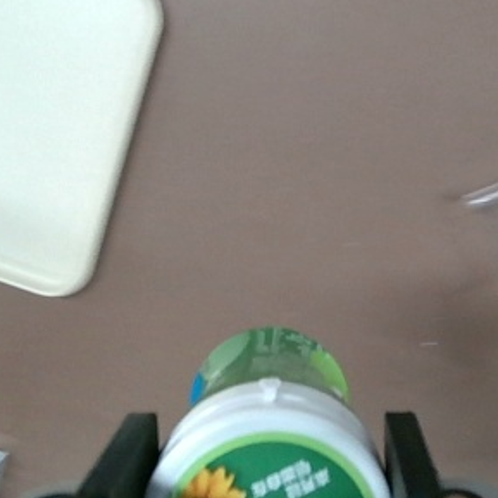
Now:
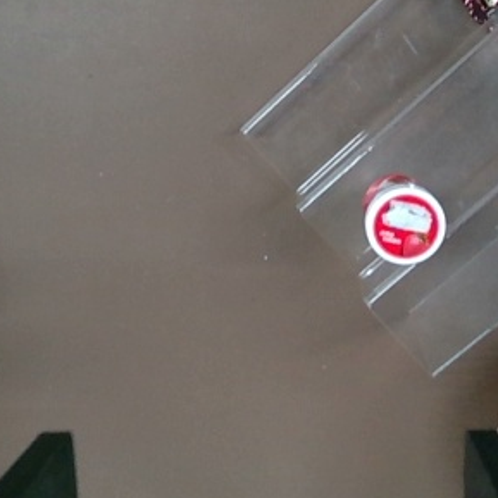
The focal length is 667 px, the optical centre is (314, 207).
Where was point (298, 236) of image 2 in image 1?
[475, 334]
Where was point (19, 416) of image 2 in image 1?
[80, 418]
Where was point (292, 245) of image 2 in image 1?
[464, 341]
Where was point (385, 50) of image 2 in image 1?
out of view
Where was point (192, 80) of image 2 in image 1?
[431, 124]
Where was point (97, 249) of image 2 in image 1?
[246, 268]
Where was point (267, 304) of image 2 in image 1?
[411, 393]
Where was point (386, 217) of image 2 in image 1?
out of view
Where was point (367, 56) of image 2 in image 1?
out of view
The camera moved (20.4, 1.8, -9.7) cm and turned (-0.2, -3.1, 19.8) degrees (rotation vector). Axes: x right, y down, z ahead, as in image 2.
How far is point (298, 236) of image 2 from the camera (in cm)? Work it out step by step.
Same point in image 1: (475, 334)
Lens distortion: small
Corrected for the turn = (475, 334) rotated by (0.2, 3.1, -19.8) degrees = (547, 264)
Parallax in x = 547 - 298 = 249 px
Pixels from centre = 547 - 314 = 233 px
Depth = (focal length * move right - pixels from centre * move ahead) / parallax = (667 * 20.4 - 233 * (-9.7)) / 249 = (13606.8 - (-2260.1)) / 249 = 15866.9 / 249 = 63.7 cm
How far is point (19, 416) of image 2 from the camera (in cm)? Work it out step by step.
Same point in image 1: (80, 418)
Lens distortion: small
Corrected for the turn = (80, 418) rotated by (0.2, 3.1, -19.8) degrees = (202, 472)
Parallax in x = 202 - 19 = 183 px
Pixels from centre = 202 - 314 = -112 px
Depth = (focal length * move right - pixels from centre * move ahead) / parallax = (667 * 20.4 - (-112) * (-9.7)) / 183 = (13606.8 - 1086.4) / 183 = 12520.4 / 183 = 68.4 cm
